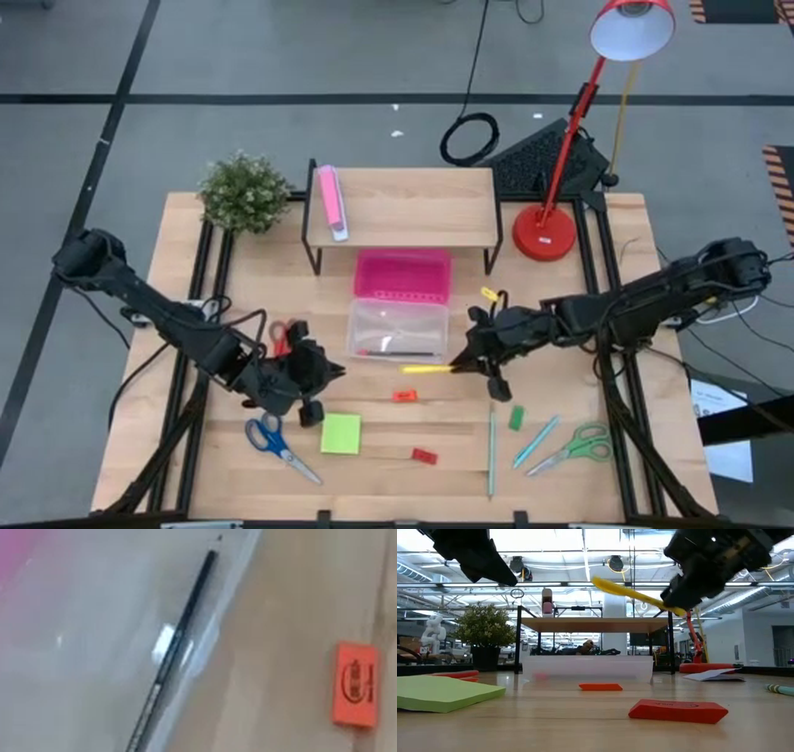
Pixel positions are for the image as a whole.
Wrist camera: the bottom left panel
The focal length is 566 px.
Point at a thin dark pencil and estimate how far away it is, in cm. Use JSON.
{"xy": [160, 690], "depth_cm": 26.5}
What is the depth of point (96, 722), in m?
0.26
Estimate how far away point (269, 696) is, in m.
0.27
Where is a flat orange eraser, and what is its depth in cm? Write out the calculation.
Location: (356, 683)
Opposite edges: (334, 685), (379, 686)
Span in pixels = √((379 − 334)² + (686 − 685)²) = 45 px
Physical span ≈ 2.2 cm
Depth = focal length × physical span / span in pixels = 566 × 2.2 / 45 = 27.7 cm
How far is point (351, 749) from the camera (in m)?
0.26
